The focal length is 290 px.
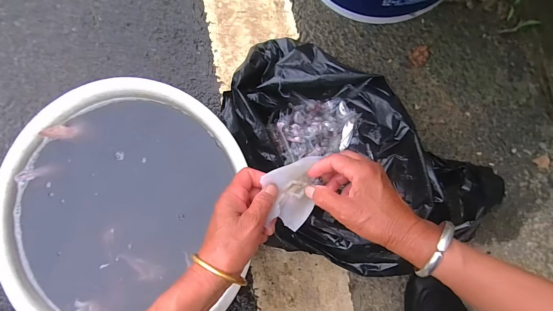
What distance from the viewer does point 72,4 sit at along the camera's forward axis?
0.54 m

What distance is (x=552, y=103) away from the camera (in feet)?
1.36

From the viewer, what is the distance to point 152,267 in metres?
0.39

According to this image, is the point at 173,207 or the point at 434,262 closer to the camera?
the point at 434,262

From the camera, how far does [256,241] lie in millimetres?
274

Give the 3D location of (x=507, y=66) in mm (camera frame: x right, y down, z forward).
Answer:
(357, -137, 441)

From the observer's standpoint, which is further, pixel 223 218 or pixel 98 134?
pixel 98 134

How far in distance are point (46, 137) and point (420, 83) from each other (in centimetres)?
56.9

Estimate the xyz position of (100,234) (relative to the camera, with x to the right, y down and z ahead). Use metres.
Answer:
(-0.242, 0.109, 0.393)

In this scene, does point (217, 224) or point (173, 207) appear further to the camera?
point (173, 207)

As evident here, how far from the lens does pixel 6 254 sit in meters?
0.39

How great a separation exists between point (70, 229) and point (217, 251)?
0.27m

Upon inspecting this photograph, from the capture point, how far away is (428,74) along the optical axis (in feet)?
1.51

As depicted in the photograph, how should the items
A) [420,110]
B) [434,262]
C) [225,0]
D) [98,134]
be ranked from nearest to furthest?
[434,262] → [98,134] → [420,110] → [225,0]

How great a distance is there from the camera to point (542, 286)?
213mm

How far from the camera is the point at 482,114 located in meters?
0.44

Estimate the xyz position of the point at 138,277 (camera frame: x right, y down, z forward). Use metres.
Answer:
(-0.189, 0.167, 0.390)

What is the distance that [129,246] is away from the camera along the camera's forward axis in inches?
15.43

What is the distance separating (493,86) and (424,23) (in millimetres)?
146

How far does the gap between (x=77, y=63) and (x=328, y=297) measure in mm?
593

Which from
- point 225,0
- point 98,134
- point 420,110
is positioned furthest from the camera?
point 225,0

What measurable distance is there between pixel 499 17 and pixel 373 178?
0.39 meters

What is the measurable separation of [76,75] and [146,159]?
0.853 feet
